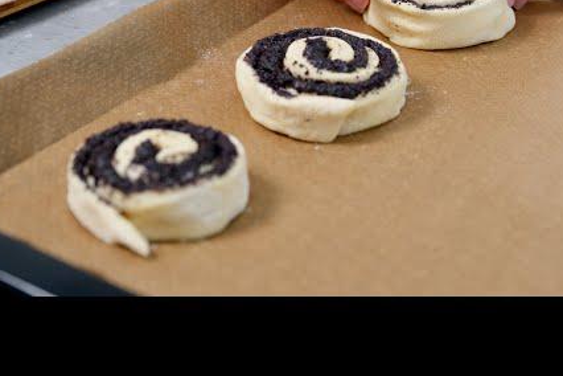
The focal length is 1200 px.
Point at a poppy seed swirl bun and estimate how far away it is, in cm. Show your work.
Location: (157, 183)
Edges: (68, 189), (247, 176)
Apparent size = sqrt((247 - 68)**2 + (189 - 176)**2) = 179 px
Physical size ~ 8.5 cm
Depth = focal length * physical size / apparent size = 1200 * 8.5 / 179 = 57.0 cm
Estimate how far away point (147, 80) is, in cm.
65.6
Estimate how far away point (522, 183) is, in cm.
59.9
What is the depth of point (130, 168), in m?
0.57
